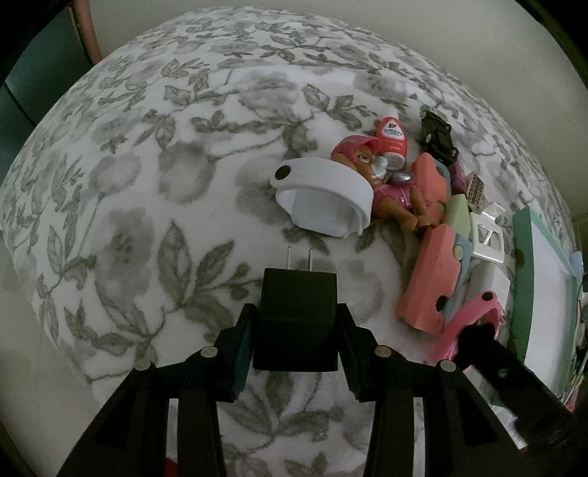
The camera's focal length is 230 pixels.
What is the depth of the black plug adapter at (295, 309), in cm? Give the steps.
True span ~ 3.7 cm
Opposite edges: (258, 309), (336, 309)
Span in pixels = 336 - 258 = 78 px
Depth = focal length * true span / span in pixels = 230 * 3.7 / 78 = 10.9 cm
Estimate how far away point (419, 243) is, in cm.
15.1
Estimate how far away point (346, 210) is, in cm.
13.0
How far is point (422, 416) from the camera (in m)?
0.114
